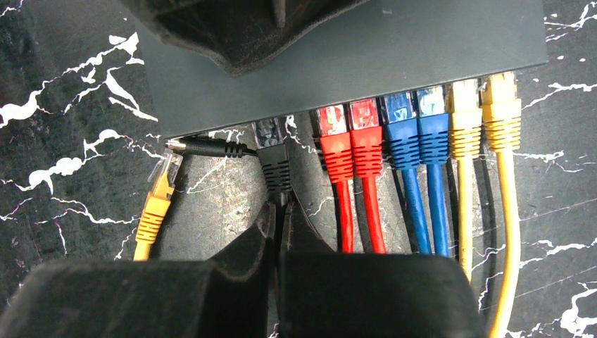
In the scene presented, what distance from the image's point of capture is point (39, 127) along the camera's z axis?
147 millimetres

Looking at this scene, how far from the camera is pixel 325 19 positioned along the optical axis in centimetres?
8.9

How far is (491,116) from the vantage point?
132 millimetres

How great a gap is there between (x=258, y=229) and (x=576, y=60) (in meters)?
0.17

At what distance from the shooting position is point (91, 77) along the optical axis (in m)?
0.14

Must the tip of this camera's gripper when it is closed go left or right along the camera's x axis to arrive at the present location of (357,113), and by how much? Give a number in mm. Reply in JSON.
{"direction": "right", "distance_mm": 33}

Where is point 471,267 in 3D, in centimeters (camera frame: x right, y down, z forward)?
(9.0, 5.0, 15.7)

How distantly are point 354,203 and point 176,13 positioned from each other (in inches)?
4.60

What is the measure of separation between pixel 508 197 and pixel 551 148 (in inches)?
1.42

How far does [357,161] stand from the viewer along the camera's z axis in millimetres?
135

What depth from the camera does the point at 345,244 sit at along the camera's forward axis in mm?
148

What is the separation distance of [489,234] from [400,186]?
0.05m

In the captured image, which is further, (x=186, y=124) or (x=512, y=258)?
(x=512, y=258)

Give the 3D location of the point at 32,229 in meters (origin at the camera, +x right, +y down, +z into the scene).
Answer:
(-0.136, 0.029, 0.154)

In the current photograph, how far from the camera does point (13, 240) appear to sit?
155mm

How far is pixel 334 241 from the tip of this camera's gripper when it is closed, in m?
0.03

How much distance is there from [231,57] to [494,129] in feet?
0.38

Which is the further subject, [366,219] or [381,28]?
[366,219]

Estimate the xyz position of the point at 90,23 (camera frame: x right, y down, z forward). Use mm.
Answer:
(-98, -70, 141)

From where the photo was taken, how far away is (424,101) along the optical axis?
13.0 cm

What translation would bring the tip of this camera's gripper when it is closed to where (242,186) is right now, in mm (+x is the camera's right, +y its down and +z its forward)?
(-20, -11, 2)

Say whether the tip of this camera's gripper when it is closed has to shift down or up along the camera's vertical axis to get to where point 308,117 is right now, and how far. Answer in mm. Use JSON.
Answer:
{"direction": "up", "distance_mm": 44}

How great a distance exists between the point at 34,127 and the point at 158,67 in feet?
0.27

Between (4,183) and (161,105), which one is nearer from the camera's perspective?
(161,105)

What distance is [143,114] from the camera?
147 millimetres
